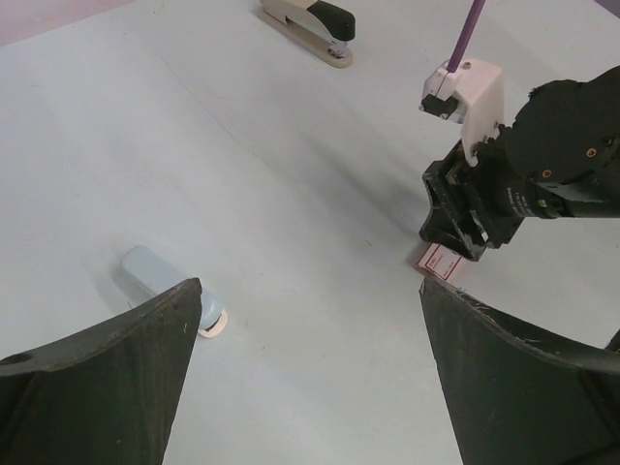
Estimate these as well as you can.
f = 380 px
Check whether the distance from the camera to the small pale blue cylinder seen at (160, 276) is below 20 in. -> Yes.
Check whether the distance from the camera to the point at (440, 30) is below 50 in. -> Yes.
Check whether the distance from the camera to the point at (213, 450) is below 30 in. -> Yes.
Check whether the distance from the camera to the point at (533, 181) is below 4.4 in. -> No.
Check whether the distance from the camera to the point at (230, 248) is below 7 in. -> No.
Check whether the distance from the camera to the point at (480, 327) is below 1.7 in. -> No.
Which one is closer up, the point at (372, 117) or the point at (235, 283)? -> The point at (235, 283).
What's the spatial distance between the point at (230, 248) and the small pale blue cylinder seen at (160, 276)? -> ~2.7 in.
